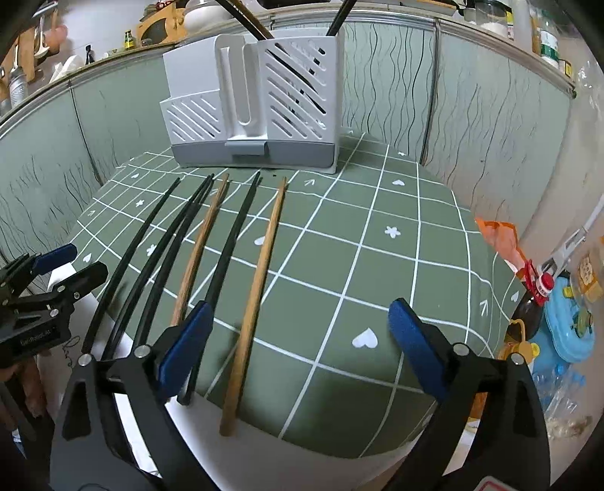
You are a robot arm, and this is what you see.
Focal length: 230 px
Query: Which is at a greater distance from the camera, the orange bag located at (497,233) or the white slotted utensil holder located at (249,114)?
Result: the orange bag
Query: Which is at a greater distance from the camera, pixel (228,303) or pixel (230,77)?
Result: pixel (230,77)
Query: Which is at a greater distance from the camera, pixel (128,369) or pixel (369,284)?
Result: pixel (369,284)
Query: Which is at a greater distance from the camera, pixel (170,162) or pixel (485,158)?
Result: pixel (485,158)
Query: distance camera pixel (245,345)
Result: 12.6 centimetres
